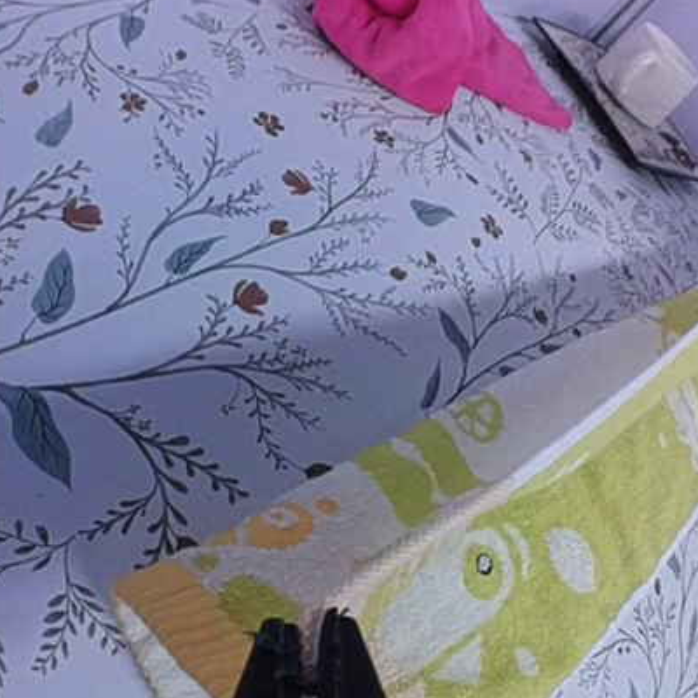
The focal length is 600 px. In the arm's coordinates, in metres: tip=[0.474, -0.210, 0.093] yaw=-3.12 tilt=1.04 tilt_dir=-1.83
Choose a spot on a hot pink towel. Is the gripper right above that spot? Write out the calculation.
Hot pink towel: pixel (407, 18)
Where the gripper would land: (184, 645)
Offset right in the image ~ 0.087 m
Offset up in the image ~ 0.334 m
Image right, in the arm's axes = (cos(yaw), sin(yaw)) = (cos(-3.12), sin(-3.12)) = (-1.000, -0.022)
Image up, in the arm's axes = (-sin(yaw), cos(yaw)) = (0.022, -1.000)
Move = offset right * image right + offset up * image up = 0.087 * (-1.000, -0.022) + 0.334 * (0.022, -1.000) = (-0.080, -0.336) m
New position = tip + move = (0.474, -0.210) + (-0.080, -0.336) = (0.394, -0.546) m
Distance to move = sqrt((-0.080)**2 + (-0.336)**2) = 0.345 m
Lined up (within 0.02 m)? 0.345 >= 0.02, so no
